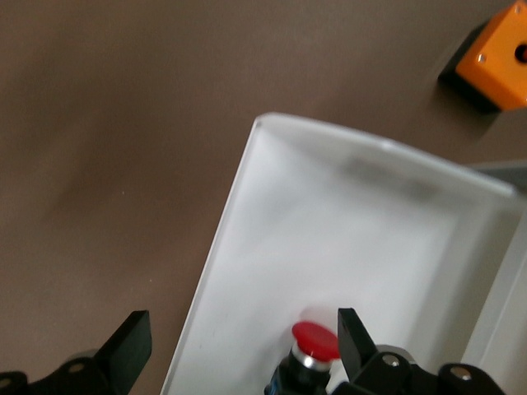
To line the gripper up with the red button at 317,341 in its own frame, it must move four centimetres down.
The red button at 317,341 lies ahead of the gripper tips, along the gripper axis, by four centimetres.
Aligning the TCP with the red button at 317,341 requires a shift to the right.
